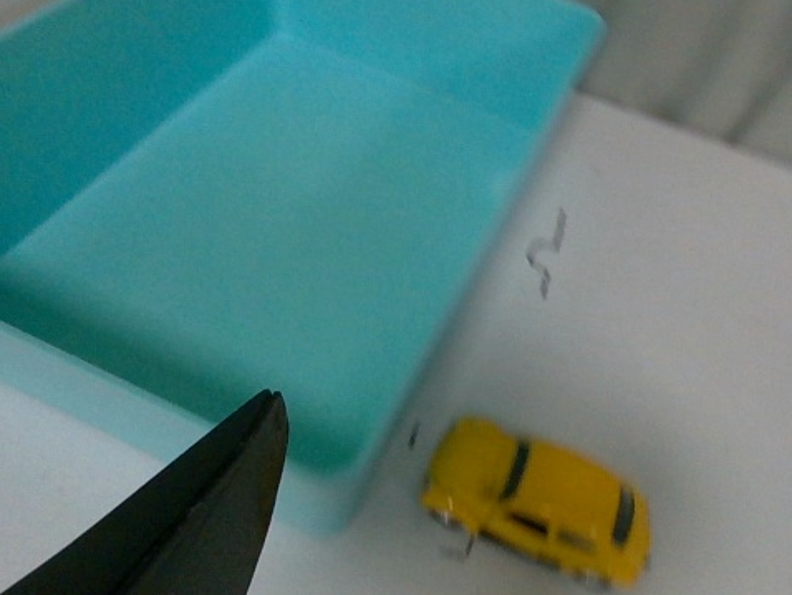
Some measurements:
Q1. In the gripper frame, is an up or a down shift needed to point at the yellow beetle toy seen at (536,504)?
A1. down

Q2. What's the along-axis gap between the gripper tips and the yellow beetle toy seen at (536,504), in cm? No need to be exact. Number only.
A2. 11

